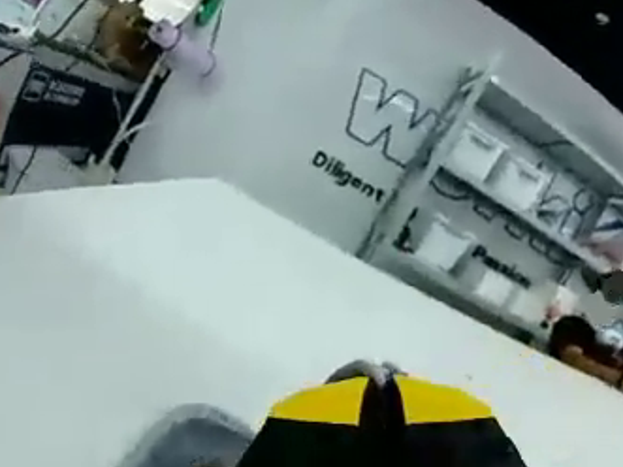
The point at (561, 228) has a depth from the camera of 2.65 m.
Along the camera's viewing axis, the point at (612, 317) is 2.66 m out.
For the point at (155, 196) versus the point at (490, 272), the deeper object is the point at (490, 272).
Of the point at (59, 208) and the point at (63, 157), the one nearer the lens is the point at (59, 208).
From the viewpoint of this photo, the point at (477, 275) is 2.27 m away.
